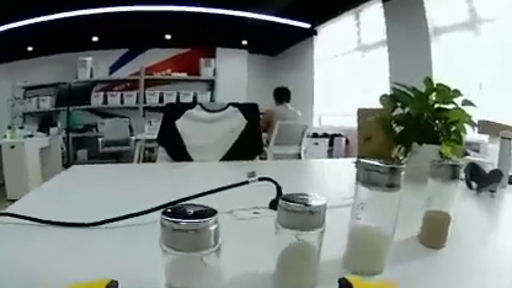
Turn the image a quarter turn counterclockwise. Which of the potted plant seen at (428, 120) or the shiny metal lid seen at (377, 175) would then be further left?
the potted plant
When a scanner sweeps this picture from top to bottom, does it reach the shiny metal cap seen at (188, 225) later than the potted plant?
yes
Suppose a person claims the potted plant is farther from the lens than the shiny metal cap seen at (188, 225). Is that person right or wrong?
right
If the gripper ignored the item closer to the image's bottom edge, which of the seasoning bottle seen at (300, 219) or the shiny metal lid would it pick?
the shiny metal lid
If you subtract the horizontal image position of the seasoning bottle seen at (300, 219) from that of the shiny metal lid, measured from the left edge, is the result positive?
yes
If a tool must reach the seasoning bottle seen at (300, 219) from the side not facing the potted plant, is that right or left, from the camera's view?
left
